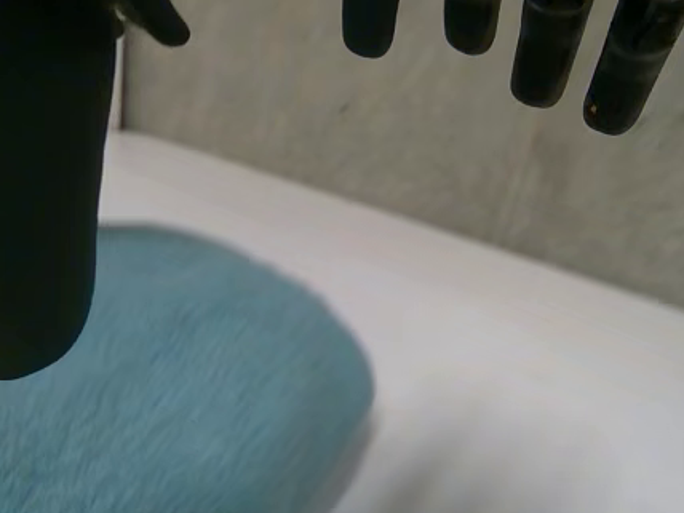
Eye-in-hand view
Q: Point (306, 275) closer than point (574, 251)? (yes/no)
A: yes
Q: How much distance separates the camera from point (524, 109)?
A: 61.5cm
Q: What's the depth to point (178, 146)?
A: 86.3cm
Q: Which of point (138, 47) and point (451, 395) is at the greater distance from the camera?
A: point (138, 47)
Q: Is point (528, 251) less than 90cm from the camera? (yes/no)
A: yes
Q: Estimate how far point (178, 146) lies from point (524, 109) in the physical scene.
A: 47.2cm
